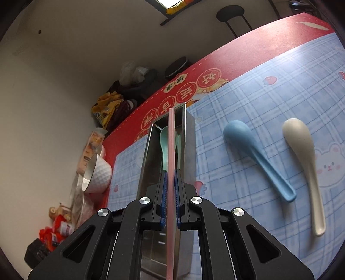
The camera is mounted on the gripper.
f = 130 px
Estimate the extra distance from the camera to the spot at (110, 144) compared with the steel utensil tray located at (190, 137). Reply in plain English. That's about 37.8 cm.
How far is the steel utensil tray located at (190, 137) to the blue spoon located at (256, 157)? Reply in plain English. About 10.9 cm, straight-line.
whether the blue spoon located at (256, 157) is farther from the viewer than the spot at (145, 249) No.
